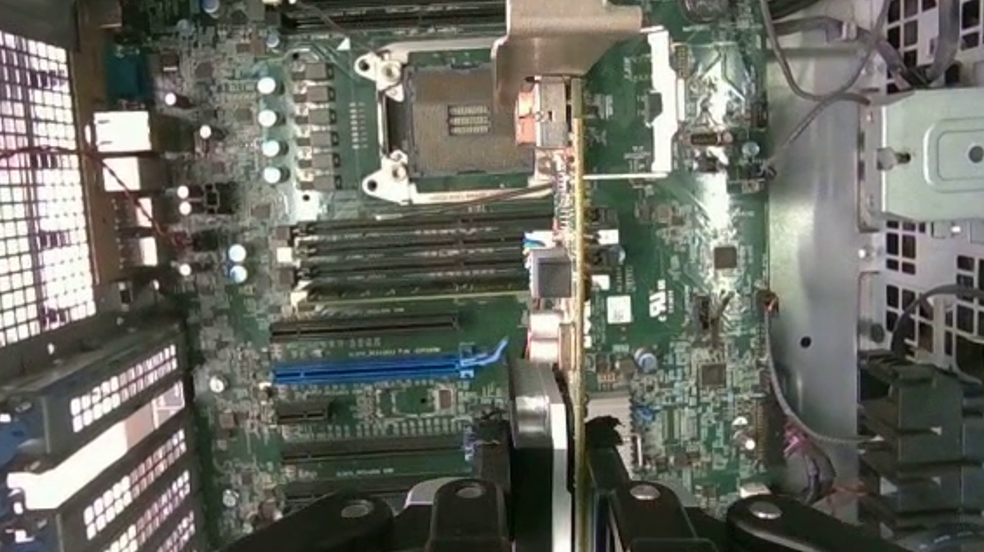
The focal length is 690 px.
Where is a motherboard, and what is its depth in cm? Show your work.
Pixel: (404, 220)
Edge pixels: (126, 244), (764, 204)
Size in the image = sqrt((764 - 126)**2 + (244 - 204)**2) = 639 px
Physical size ~ 29.9 cm
Distance = focal length * physical size / size in the image = 690 * 29.9 / 639 = 32.3 cm
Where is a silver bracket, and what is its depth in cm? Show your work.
Pixel: (953, 152)
Edge pixels: (963, 87), (963, 218)
Size in the image = 218 - 87 = 131 px
Physical size ~ 4.8 cm
Distance = focal length * physical size / size in the image = 690 * 4.8 / 131 = 25.3 cm
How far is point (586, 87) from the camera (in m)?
0.328
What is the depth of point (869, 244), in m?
0.349
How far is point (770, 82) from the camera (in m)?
0.329
